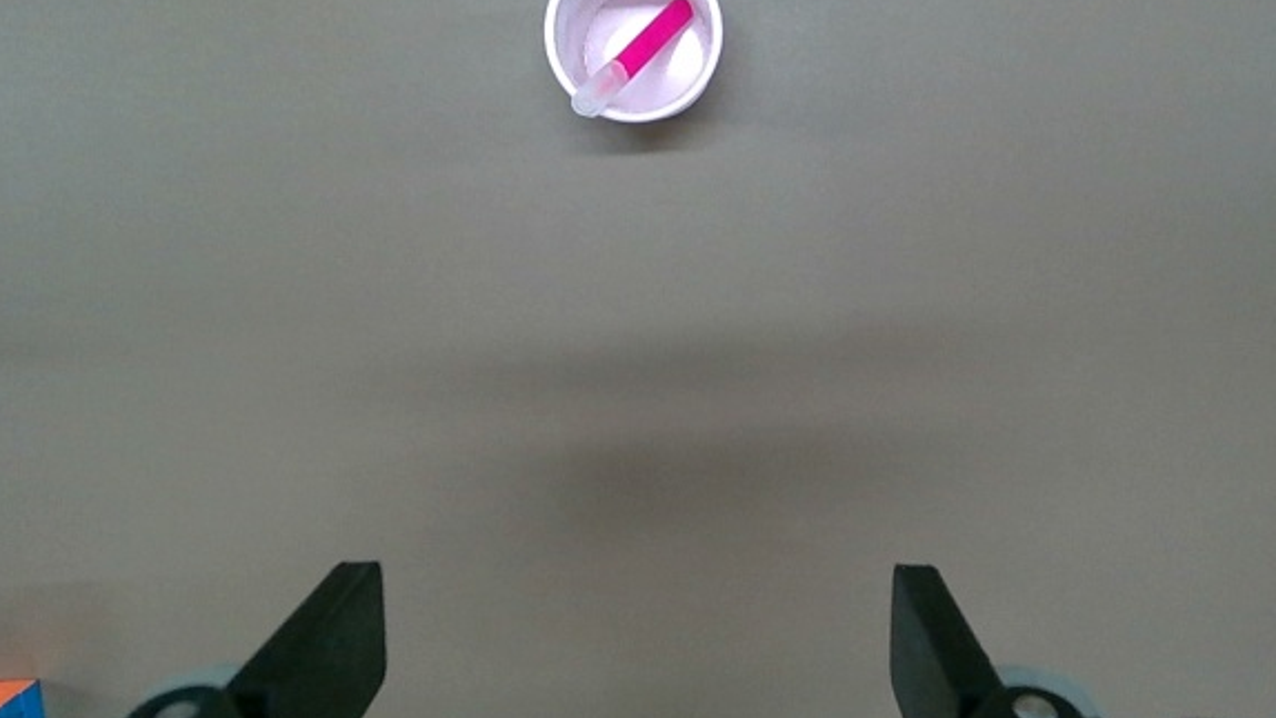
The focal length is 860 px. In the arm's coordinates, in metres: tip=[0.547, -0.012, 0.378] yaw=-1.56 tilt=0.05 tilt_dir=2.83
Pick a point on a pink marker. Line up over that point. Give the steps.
Pink marker: pixel (652, 50)
Going straight down, the gripper lands at: (690, 273)
Error right in the picture ≈ -0.016 m
Error up in the picture ≈ 0.130 m
Picture right, in the arm's axes = (cos(yaw), sin(yaw)) = (cos(-1.56), sin(-1.56)) = (0.011, -1.000)
Picture up, in the arm's axes = (-sin(yaw), cos(yaw)) = (1.000, 0.011)
Move = error right × picture right + error up × picture up = -0.016 × (0.011, -1.000) + 0.130 × (1.000, 0.011) = (0.130, 0.017) m
Target = tip + move = (0.547, -0.012) + (0.130, 0.017) = (0.677, 0.005) m
Length of the move = √(0.130² + 0.017²) = 0.131 m
Already lined up (within 0.02 m)? 0.131 ≥ 0.02, so no
